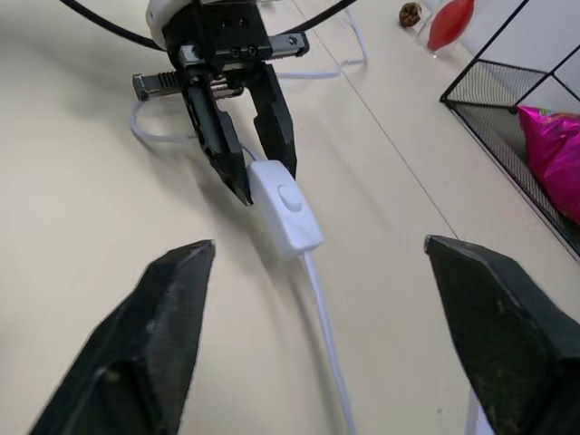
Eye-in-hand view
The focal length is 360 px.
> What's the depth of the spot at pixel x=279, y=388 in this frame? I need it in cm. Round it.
About 18 centimetres.
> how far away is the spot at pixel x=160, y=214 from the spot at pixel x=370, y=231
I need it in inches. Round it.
About 6 inches.
